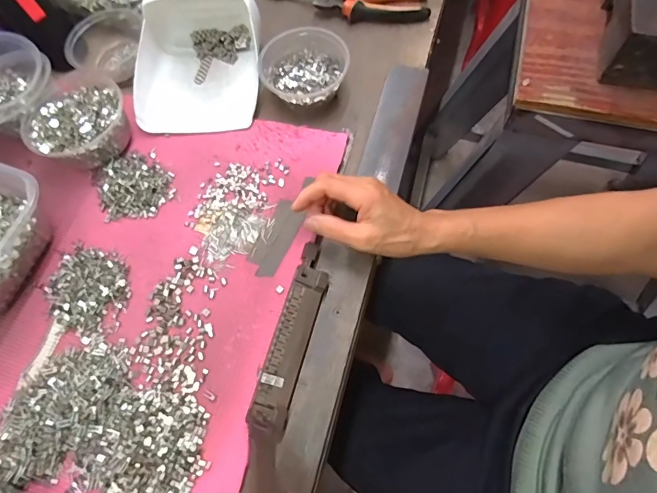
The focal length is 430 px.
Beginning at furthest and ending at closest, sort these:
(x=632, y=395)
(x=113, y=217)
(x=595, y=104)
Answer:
(x=595, y=104) → (x=113, y=217) → (x=632, y=395)

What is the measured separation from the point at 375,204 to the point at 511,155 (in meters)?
0.368

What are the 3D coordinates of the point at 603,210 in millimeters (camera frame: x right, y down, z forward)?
(246, -33, 392)

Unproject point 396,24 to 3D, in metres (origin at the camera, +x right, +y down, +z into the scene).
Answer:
(0.090, -0.300, 0.558)

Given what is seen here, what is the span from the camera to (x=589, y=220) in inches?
15.54

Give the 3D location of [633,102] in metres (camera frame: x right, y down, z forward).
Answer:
(0.377, -0.179, 0.533)

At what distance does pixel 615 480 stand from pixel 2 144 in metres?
0.693

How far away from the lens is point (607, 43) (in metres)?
0.538

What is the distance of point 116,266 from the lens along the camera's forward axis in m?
0.443

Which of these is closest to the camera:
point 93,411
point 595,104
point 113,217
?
point 93,411

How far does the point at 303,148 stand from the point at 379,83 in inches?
5.24

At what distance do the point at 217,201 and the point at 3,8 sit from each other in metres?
0.361

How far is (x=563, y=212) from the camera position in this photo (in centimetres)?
40.1

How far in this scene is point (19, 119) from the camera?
1.562 feet

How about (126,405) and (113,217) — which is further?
(113,217)

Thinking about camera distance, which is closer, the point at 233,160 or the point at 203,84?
the point at 233,160

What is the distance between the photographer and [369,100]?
0.516m

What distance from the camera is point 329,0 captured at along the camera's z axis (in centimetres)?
56.2

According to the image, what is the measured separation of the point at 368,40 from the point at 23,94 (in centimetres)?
43.8

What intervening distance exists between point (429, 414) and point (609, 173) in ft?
3.155

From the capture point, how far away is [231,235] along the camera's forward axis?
1.482 feet

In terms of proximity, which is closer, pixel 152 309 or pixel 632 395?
pixel 632 395

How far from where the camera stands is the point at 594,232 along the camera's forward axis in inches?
15.59
